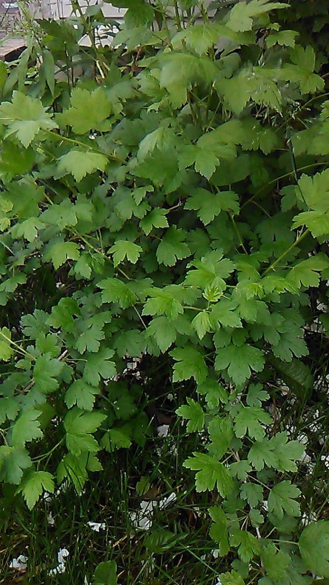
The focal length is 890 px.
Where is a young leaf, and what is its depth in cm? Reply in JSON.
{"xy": [87, 111], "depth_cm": 78.4}
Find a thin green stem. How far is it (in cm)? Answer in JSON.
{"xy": [84, 145], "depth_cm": 77.4}
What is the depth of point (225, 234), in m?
0.817
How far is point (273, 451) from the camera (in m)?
0.742
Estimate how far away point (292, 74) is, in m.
0.758
